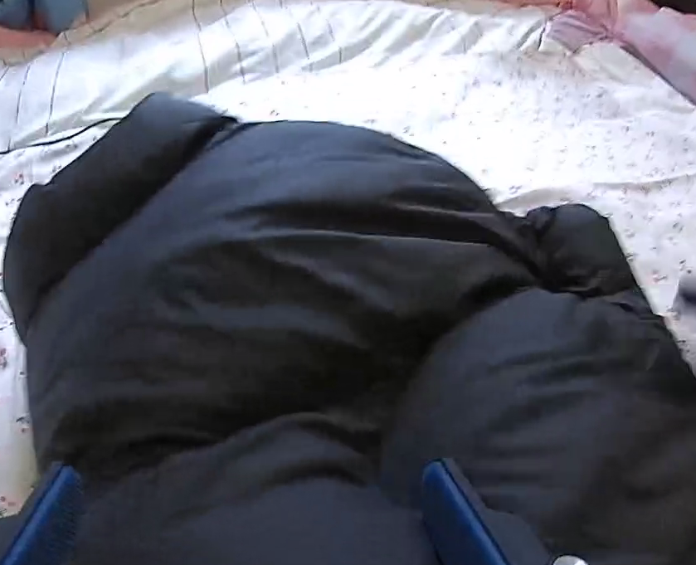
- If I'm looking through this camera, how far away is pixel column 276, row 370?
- 14.9 cm
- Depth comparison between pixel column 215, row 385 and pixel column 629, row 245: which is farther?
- pixel column 629, row 245
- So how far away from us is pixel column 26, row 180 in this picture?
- 48.6 cm
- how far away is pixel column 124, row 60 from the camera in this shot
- 69.0 cm
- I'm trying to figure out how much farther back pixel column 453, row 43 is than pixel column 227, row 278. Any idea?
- 64.5 cm
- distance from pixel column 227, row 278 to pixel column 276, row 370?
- 3.4 cm
